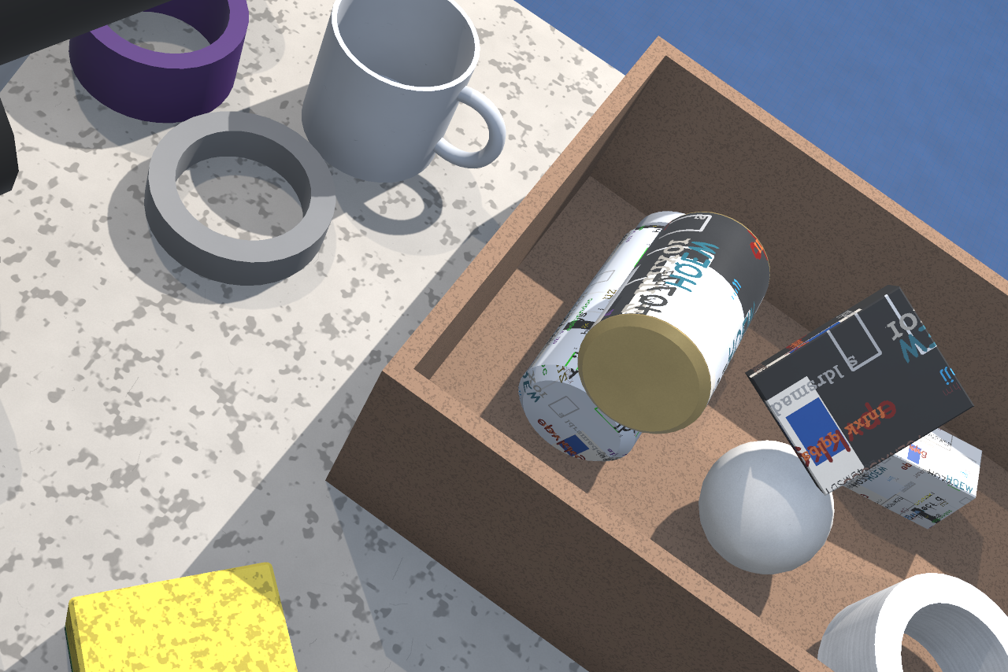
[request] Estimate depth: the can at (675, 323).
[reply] Approx. 23.5 in
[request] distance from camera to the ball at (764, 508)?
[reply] Approx. 26.8 in
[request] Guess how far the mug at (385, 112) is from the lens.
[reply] Approx. 29.1 in
